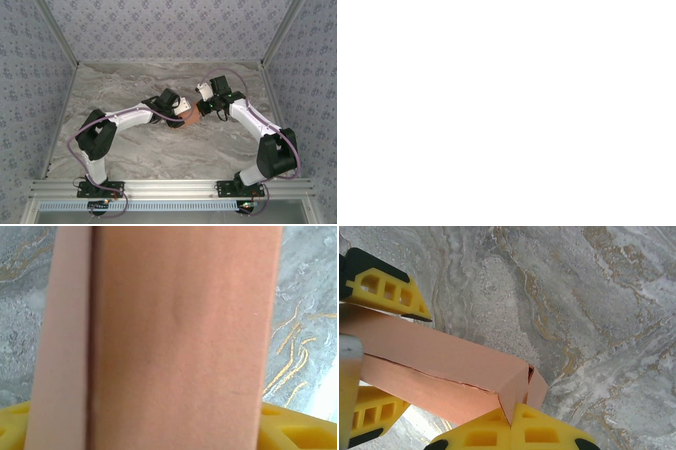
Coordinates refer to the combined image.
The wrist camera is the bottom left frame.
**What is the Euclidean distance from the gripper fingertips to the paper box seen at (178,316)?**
Roughly 0.054 metres

